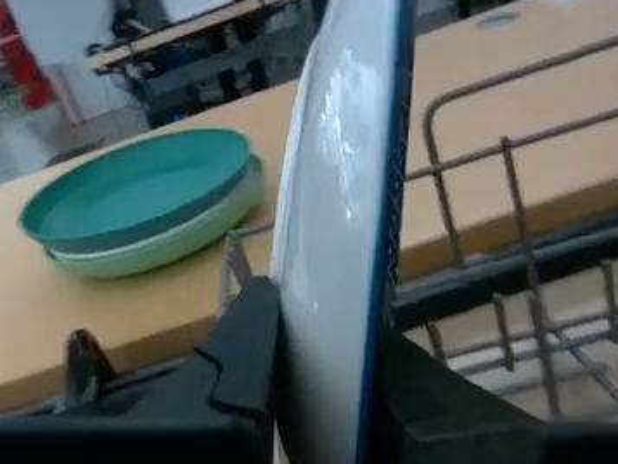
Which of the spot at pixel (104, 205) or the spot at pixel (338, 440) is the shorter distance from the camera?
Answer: the spot at pixel (338, 440)
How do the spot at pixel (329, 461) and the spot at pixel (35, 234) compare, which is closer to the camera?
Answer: the spot at pixel (329, 461)
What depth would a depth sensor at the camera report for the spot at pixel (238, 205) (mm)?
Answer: 523 millimetres
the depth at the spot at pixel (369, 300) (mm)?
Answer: 72 millimetres
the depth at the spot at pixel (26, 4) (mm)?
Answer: 4366 millimetres
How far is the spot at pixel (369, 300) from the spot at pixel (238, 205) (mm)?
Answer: 459 millimetres
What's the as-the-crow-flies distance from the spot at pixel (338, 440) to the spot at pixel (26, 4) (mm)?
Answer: 5280 millimetres
